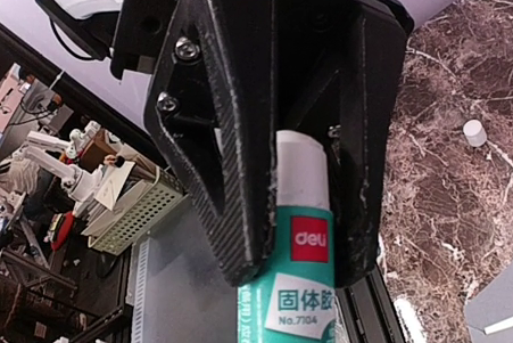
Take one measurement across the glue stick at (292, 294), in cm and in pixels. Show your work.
True span ≈ 2.1 cm
Edges: (239, 294), (334, 294)
Apparent span = 334 - 239 = 95 px
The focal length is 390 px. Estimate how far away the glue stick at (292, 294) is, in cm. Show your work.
Depth = focal length * true span / apparent span = 390 * 2.1 / 95 = 8.6 cm
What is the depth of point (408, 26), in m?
0.135
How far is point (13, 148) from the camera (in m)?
0.865
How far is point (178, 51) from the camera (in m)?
0.103
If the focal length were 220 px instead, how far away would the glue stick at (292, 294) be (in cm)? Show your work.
Depth = focal length * true span / apparent span = 220 * 2.1 / 95 = 4.9 cm
